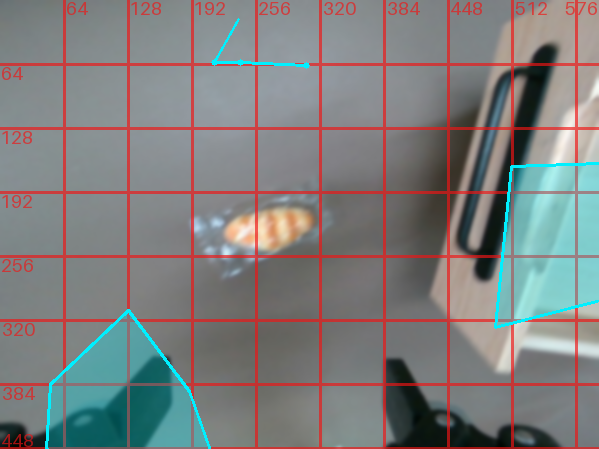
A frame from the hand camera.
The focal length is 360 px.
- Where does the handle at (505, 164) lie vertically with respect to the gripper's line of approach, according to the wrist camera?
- 83mm up.
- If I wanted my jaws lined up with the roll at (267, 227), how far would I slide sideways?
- 36mm to the left.
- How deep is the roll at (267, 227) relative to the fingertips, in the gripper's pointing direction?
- 367mm.
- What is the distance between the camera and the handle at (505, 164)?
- 311mm.
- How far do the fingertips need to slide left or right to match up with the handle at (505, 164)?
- 189mm to the right.
